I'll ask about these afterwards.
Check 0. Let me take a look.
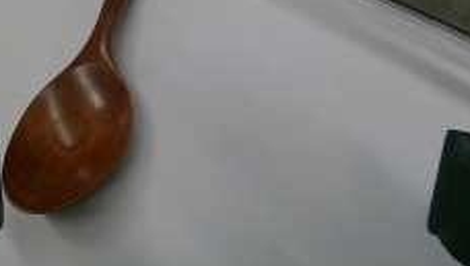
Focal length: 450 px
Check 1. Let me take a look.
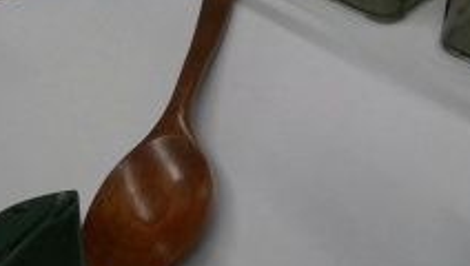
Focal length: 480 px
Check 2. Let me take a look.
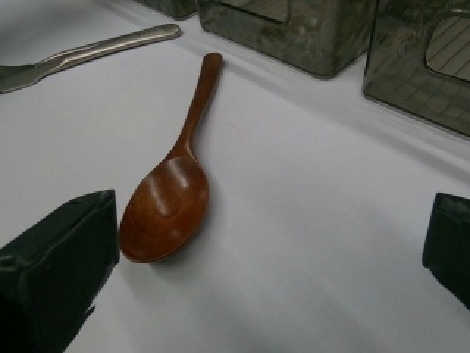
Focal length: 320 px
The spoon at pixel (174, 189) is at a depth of 6.5 inches.
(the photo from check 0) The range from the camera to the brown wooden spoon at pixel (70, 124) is 5.9 inches.
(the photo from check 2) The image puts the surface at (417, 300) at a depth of 4.9 inches.
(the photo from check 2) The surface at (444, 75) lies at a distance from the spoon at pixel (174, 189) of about 6.0 inches.
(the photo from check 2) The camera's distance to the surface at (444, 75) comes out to 6.4 inches.
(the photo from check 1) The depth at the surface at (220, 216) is 6.6 inches.
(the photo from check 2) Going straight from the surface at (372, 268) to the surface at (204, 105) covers 5.5 inches.
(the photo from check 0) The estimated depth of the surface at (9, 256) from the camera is 5.2 inches.
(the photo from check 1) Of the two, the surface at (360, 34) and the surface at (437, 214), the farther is the surface at (360, 34).
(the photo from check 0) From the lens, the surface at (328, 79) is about 7.0 inches away.
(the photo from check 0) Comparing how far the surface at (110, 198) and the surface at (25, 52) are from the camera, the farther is the surface at (25, 52).
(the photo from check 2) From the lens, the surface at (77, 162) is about 8.0 inches away.
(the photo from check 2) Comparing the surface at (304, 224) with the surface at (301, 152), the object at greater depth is the surface at (301, 152).
